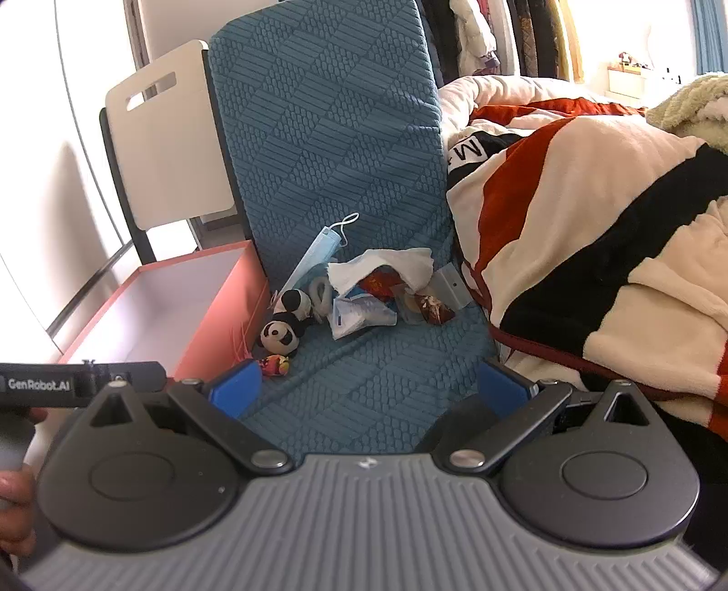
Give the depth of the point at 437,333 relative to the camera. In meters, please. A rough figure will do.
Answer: 0.49
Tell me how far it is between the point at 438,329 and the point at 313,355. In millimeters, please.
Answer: 192
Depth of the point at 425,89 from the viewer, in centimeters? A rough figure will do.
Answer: 46
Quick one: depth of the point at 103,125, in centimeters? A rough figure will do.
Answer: 53
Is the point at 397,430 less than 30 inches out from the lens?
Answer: yes
